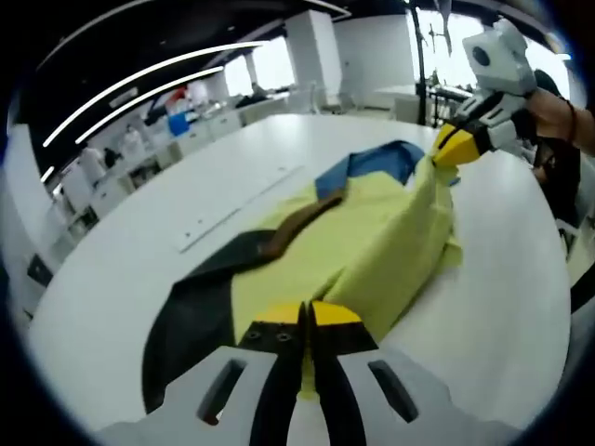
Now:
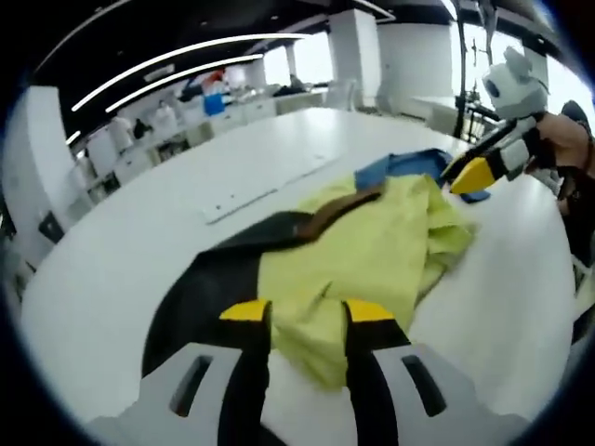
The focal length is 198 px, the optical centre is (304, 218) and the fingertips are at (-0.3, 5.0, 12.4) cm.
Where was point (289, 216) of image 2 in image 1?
[252, 236]
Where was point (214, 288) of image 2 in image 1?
[194, 316]
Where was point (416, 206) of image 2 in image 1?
[380, 205]
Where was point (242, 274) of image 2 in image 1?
[217, 299]
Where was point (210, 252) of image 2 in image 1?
[183, 281]
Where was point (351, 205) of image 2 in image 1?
[313, 215]
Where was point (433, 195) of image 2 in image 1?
[398, 191]
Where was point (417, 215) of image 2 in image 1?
[383, 213]
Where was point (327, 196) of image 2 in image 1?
[289, 209]
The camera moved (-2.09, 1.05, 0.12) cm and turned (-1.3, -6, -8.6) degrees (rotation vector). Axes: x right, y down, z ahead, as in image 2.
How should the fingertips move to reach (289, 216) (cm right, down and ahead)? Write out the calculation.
In image 1: (252, 236)
Lens distortion: too large to triangulate
Estimated depth ≈ 23.2 cm
Right of the camera = (x - centre x) · depth / focal length = (289 - 304) · 23.2 / 198 = -1.8 cm
Down from the camera = (y - centre y) · depth / focal length = (216 - 218) · 23.2 / 198 = -0.2 cm
From the fingertips = (right, down, depth) - fingertips = (-1.8, -0.2, 23.2) - (-0.3, 5.0, 12.4) = (-1.5, -5.2, 10.8) cm
If I closed now, would that point be between the fingertips? no
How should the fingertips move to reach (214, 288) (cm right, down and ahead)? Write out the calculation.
In image 1: (194, 316)
Lens distortion: too large to triangulate
Estimated depth ≈ 17.7 cm
Right of the camera ≈ -9.1 cm
Down from the camera ≈ 7.1 cm
From the fingertips = (right, down, depth) - fingertips = (-9.1, 7.1, 17.7) - (-0.3, 5.0, 12.4) = (-8.8, 2.1, 5.3) cm
If I closed now, would that point be between the fingertips? no
